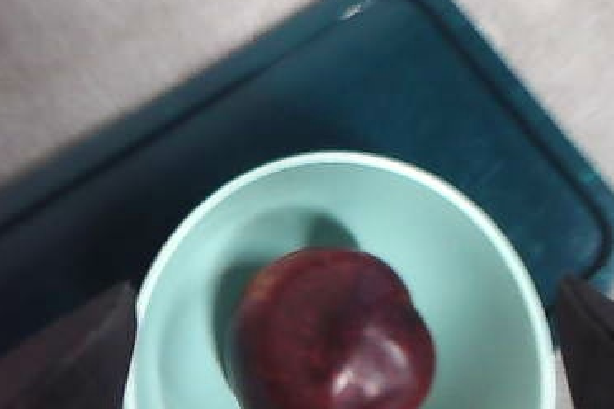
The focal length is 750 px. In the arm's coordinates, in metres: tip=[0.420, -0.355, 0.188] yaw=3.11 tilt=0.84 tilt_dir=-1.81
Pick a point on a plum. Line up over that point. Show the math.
Plum: pixel (332, 352)
Where the gripper would land: (274, 381)
Error right in the image ≈ 0.016 m
Error up in the image ≈ 0.008 m
Image right, in the arm's axes = (cos(yaw), sin(yaw)) = (cos(3.11), sin(3.11)) = (-1.000, 0.032)
Image up, in the arm's axes = (-sin(yaw), cos(yaw)) = (-0.032, -1.000)
Move = error right × image right + error up × image up = 0.016 × (-1.000, 0.032) + 0.008 × (-0.032, -1.000) = (-0.016, -0.007) m
Goal = tip + move = (0.420, -0.355) + (-0.016, -0.007) = (0.404, -0.362) m
Distance to move = √((-0.016)² + (-0.007)²) = 0.017 m
Lined up before moving (within 0.02 m)? 0.017 < 0.02, so yes
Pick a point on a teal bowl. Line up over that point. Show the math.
Teal bowl: pixel (502, 386)
Where the gripper would land: (274, 381)
Error right in the image ≈ 0.072 m
Error up in the image ≈ 0.001 m
Image right, in the arm's axes = (cos(yaw), sin(yaw)) = (cos(3.11), sin(3.11)) = (-1.000, 0.032)
Image up, in the arm's axes = (-sin(yaw), cos(yaw)) = (-0.032, -1.000)
Move = error right × image right + error up × image up = 0.072 × (-1.000, 0.032) + 0.001 × (-0.032, -1.000) = (-0.072, 0.001) m
Goal = tip + move = (0.420, -0.355) + (-0.072, 0.001) = (0.348, -0.354) m
Distance to move = √((-0.072)² + 0.001²) = 0.072 m
Lined up before moving (within 0.02 m)? 0.072 ≥ 0.02, so no
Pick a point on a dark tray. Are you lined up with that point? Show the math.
Dark tray: pixel (436, 89)
Where the gripper would land: (274, 381)
Error right in the image ≈ 0.068 m
Error up in the image ≈ 0.122 m
Image right, in the arm's axes = (cos(yaw), sin(yaw)) = (cos(3.11), sin(3.11)) = (-1.000, 0.032)
Image up, in the arm's axes = (-sin(yaw), cos(yaw)) = (-0.032, -1.000)
Move = error right × image right + error up × image up = 0.068 × (-1.000, 0.032) + 0.122 × (-0.032, -1.000) = (-0.072, -0.120) m
Goal = tip + move = (0.420, -0.355) + (-0.072, -0.120) = (0.348, -0.475) m
Distance to move = √((-0.072)² + (-0.120)²) = 0.140 m
Lined up (within 0.02 m)? 0.140 ≥ 0.02, so no
